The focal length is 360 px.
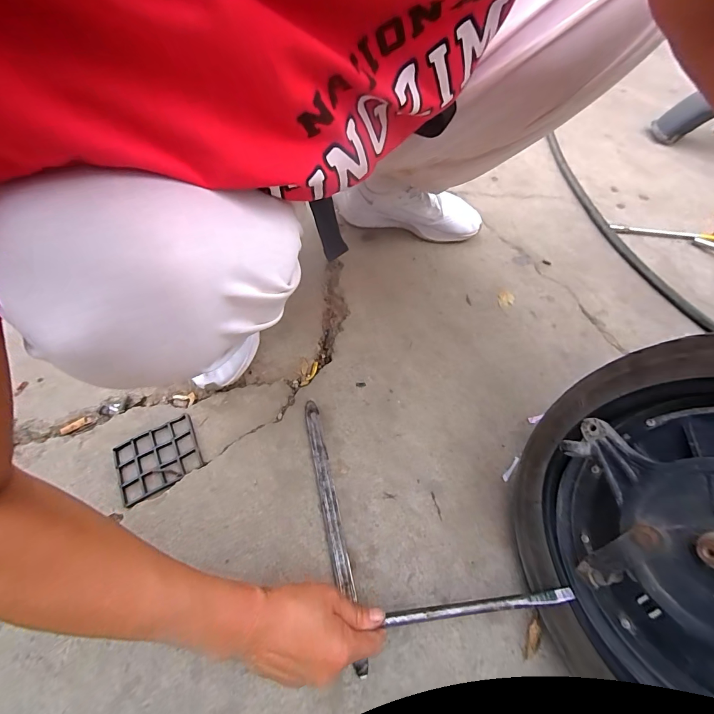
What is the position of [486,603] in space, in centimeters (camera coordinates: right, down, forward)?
(12.6, 23.9, 35.2)

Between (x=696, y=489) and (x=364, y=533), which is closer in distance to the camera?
(x=696, y=489)

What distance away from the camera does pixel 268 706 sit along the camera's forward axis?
1.086 feet

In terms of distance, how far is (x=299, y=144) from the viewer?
18.9 cm

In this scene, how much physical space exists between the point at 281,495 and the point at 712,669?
39.4 centimetres

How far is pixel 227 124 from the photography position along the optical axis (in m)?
0.159

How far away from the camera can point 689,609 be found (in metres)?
0.259

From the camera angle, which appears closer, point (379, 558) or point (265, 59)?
point (265, 59)

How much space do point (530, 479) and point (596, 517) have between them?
2.59 inches

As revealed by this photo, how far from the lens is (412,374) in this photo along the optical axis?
53.4 cm

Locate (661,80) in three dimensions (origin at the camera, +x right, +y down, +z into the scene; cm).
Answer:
(92.7, -84.0, 110.7)

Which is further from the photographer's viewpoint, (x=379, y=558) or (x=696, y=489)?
(x=379, y=558)

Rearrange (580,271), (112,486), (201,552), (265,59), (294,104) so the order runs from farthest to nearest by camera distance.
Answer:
(580,271), (112,486), (201,552), (294,104), (265,59)

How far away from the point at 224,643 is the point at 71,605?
110 mm

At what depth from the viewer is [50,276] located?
14.4 cm

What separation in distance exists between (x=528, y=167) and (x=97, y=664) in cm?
109.4

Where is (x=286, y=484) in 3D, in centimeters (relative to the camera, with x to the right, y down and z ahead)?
(-8.6, 15.4, 43.9)

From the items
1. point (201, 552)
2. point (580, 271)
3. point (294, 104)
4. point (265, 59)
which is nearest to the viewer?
point (265, 59)

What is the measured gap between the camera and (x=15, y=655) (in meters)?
0.339

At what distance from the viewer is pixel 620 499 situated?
30.6 cm

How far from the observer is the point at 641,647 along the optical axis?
1.012 ft

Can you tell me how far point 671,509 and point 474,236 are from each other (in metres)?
0.540

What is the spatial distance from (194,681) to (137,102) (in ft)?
1.474
